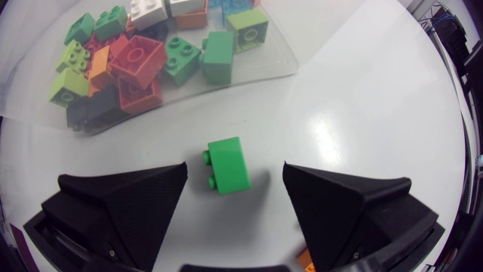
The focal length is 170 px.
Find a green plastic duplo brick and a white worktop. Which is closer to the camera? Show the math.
Green plastic duplo brick: at (228, 166), depth ≈ 9.5 cm
White worktop: at (362, 99), depth ≈ 14.3 cm
Depths: 9.5 < 14.3
Answer: green plastic duplo brick
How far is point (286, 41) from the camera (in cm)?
9.0
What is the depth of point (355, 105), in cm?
14.1
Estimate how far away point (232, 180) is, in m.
0.093
